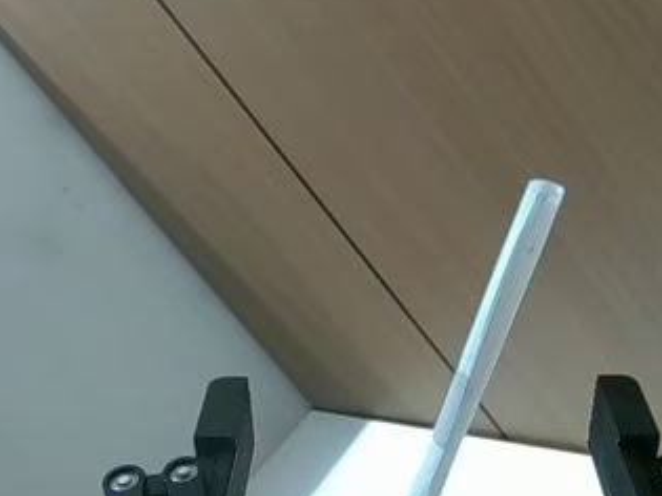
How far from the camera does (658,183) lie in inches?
15.05

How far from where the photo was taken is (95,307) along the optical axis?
0.877 metres

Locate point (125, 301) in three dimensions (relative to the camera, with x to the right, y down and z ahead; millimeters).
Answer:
(-218, 57, 893)

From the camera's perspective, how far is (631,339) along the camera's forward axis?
1.580ft

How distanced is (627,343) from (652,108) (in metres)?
0.183

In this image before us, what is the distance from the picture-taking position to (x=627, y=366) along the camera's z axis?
0.504m

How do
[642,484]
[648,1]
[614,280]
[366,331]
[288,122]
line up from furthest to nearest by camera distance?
[366,331]
[288,122]
[614,280]
[648,1]
[642,484]

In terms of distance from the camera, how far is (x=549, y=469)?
0.627 m

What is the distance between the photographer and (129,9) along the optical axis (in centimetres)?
61.4

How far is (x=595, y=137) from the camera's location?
1.278ft

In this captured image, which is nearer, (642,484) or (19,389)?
(642,484)

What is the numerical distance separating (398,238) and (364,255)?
0.191 ft

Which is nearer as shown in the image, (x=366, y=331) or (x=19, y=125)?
(x=366, y=331)

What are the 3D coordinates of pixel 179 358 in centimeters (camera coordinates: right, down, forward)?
(-16.5, 12.1, 92.2)

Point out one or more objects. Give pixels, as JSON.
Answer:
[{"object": "straw", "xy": [492, 326]}]

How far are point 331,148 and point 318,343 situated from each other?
0.321 metres

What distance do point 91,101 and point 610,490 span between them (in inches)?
28.45

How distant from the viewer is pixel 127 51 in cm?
66.5
